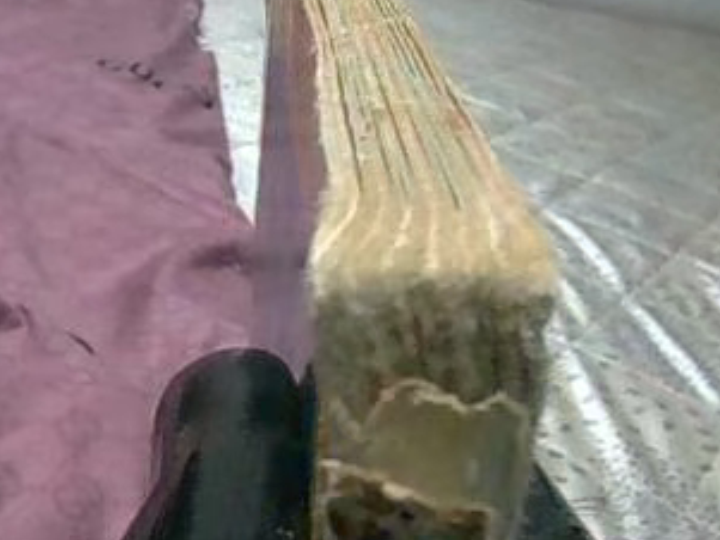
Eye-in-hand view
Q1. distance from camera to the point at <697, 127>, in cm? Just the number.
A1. 105.3

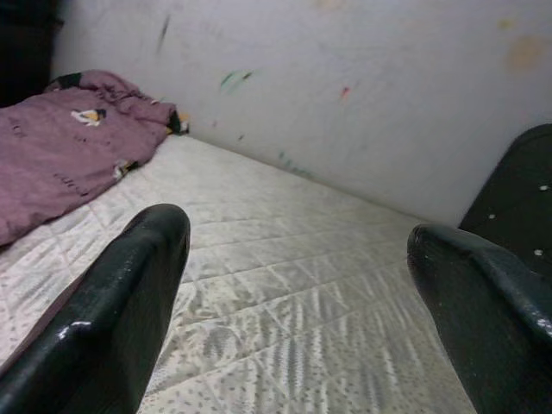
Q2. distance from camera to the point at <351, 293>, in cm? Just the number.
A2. 83.9

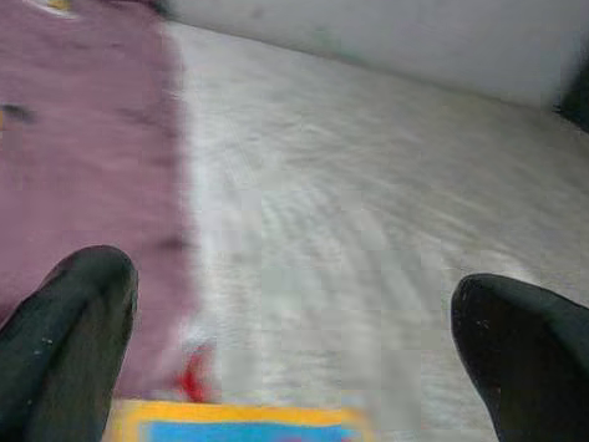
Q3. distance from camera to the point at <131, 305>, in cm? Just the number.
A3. 10.0

